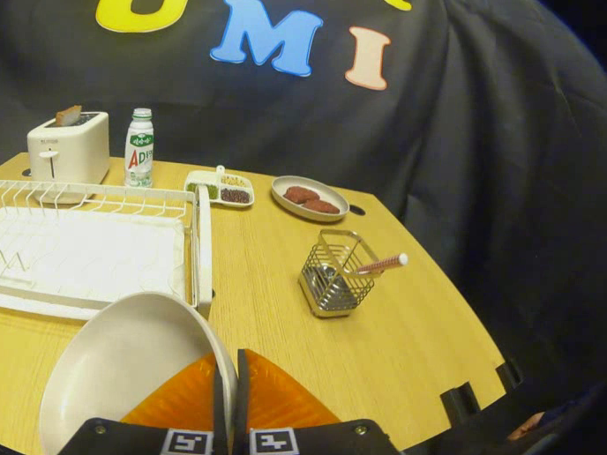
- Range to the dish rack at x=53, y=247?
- 0.294 meters.
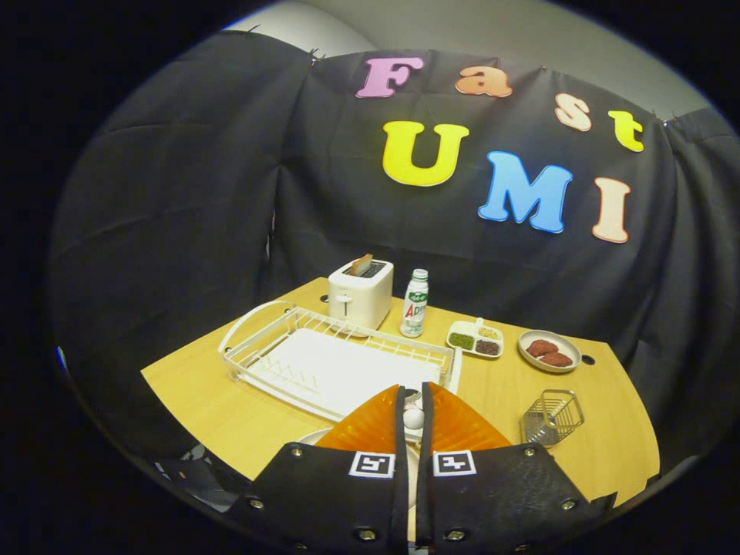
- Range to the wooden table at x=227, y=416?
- 0.330 meters.
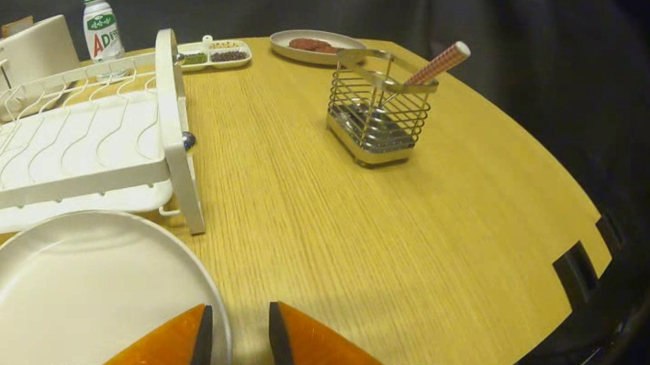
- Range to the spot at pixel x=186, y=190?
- 0.164 meters.
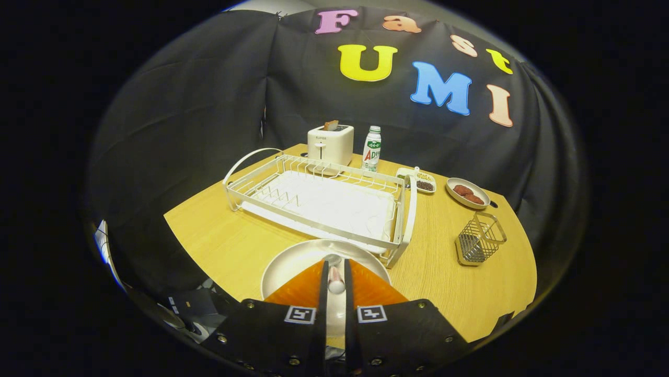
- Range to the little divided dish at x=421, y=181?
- 0.578 meters.
